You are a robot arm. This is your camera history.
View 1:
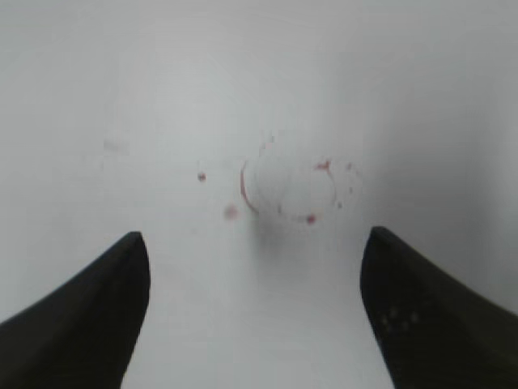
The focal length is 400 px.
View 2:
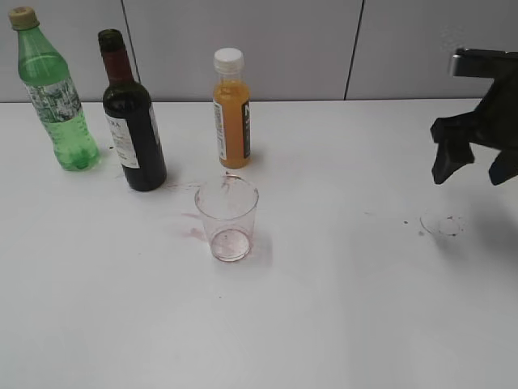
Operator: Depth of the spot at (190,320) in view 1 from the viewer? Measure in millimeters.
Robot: 242 mm
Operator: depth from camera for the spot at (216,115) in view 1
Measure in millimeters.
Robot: 207 mm
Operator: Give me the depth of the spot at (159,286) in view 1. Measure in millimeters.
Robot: 237 mm
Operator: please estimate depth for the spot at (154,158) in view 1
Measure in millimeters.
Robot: 216 mm
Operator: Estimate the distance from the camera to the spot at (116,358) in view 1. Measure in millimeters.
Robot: 95 mm
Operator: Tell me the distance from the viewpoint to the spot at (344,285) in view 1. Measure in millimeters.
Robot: 229 mm
